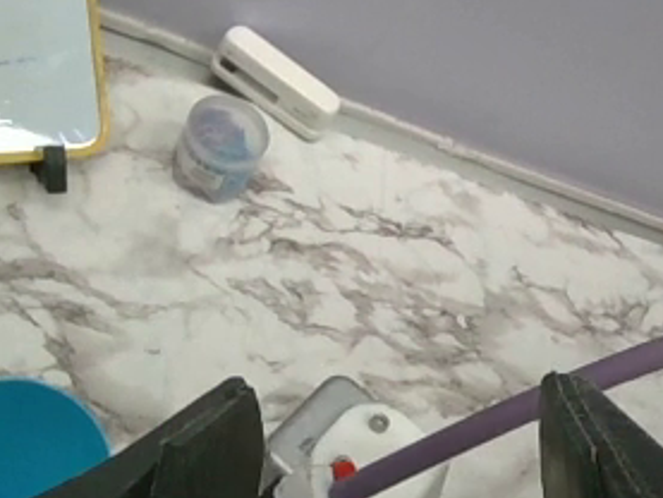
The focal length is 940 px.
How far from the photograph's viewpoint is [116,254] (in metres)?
0.661

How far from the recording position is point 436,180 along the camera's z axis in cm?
81.2

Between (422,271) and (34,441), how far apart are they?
1.247 ft

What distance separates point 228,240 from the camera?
701 mm

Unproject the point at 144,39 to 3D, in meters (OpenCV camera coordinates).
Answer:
(-0.145, -0.164, 0.765)

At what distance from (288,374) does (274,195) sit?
0.147 metres

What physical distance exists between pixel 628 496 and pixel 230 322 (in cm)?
58.9

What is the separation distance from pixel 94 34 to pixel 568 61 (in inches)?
14.41

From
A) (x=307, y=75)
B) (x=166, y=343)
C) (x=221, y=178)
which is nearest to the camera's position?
(x=166, y=343)

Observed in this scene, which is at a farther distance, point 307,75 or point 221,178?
point 307,75

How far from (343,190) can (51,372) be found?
273mm

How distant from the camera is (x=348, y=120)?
80.4 cm

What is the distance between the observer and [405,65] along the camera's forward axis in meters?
0.784

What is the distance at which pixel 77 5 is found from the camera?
25.47 inches

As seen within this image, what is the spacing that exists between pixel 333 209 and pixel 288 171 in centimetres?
4.7

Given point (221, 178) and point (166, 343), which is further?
point (221, 178)

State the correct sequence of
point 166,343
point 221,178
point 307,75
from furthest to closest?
point 307,75 → point 221,178 → point 166,343

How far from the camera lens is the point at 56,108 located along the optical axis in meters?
0.645

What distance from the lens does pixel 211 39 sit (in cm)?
78.0

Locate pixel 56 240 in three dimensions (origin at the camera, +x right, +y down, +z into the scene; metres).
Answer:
(-0.181, -0.005, 0.648)

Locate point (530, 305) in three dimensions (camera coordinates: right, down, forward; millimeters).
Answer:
(170, 48, 788)

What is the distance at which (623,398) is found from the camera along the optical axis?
30.74 inches

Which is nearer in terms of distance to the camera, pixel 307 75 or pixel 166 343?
pixel 166 343
